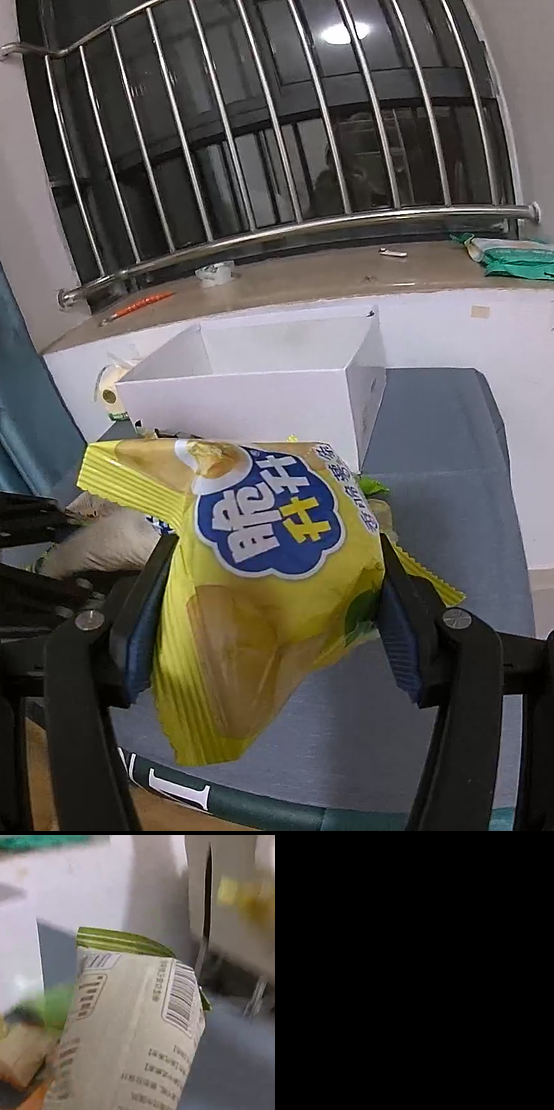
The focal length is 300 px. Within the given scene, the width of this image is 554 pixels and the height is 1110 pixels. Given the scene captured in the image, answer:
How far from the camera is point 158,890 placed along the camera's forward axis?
1.000m

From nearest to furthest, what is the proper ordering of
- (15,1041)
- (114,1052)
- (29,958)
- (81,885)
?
(114,1052) < (15,1041) < (29,958) < (81,885)

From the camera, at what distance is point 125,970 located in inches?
3.90

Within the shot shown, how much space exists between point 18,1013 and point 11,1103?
0.377 feet

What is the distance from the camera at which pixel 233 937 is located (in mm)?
831

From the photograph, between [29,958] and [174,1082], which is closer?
[174,1082]

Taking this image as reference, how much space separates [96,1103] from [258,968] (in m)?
0.866

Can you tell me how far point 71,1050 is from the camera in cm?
8.2

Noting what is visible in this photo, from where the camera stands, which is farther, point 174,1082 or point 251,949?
point 251,949

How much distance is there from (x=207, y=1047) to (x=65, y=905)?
516mm

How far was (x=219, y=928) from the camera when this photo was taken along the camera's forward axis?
850mm

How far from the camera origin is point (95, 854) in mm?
702

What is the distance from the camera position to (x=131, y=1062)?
7.8cm

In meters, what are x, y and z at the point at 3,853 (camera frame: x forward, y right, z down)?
(0.588, -0.273, -0.287)

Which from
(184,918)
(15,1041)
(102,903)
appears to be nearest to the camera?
(15,1041)

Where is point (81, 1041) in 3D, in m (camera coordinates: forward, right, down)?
(0.083, -0.016, 0.020)

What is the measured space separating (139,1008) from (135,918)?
87.9 centimetres

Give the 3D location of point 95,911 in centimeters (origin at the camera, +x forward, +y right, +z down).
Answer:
(78.1, -10.5, -16.5)

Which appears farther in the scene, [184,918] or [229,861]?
[184,918]

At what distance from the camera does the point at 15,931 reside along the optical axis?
0.269m

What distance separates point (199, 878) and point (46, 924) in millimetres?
454

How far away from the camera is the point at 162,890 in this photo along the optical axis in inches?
40.31

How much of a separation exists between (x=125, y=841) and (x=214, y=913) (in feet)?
1.008
